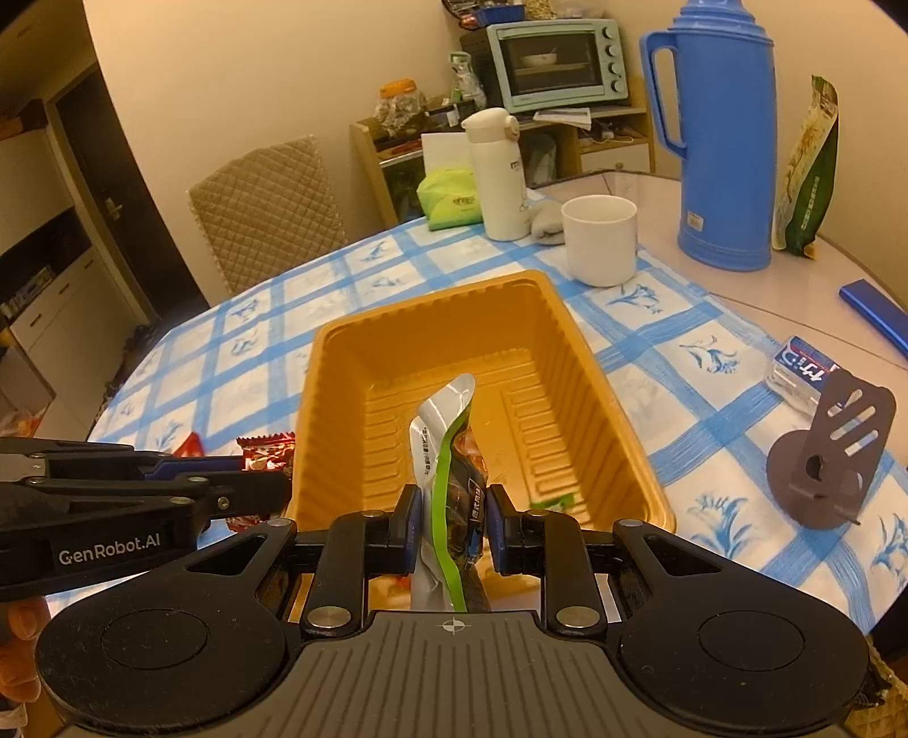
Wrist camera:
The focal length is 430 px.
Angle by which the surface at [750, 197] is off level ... 85 degrees
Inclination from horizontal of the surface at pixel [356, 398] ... 73 degrees
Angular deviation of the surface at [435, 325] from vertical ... 16 degrees
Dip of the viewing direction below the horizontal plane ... 40 degrees
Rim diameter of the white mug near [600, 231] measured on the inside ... 7.5 centimeters
